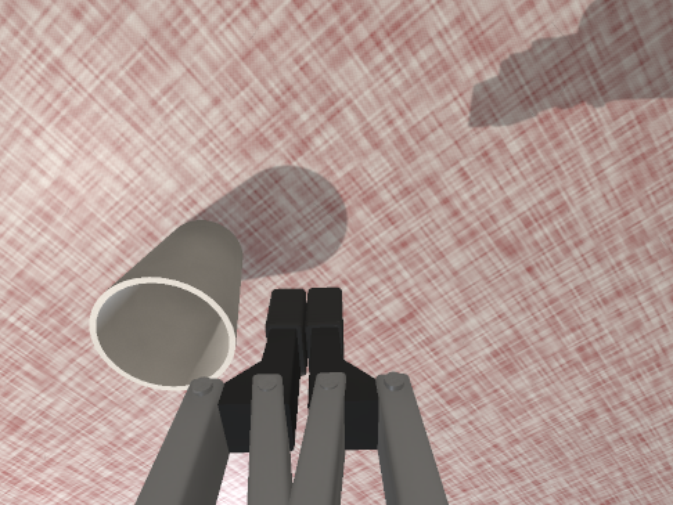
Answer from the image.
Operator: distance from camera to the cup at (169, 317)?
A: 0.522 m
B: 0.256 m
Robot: B: 0.256 m
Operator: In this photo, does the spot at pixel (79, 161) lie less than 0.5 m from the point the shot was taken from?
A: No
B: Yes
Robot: B: Yes
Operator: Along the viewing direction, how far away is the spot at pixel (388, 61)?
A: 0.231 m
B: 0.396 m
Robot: A: 0.231 m
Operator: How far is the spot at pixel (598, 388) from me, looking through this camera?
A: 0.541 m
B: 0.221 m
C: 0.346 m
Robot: C: 0.346 m
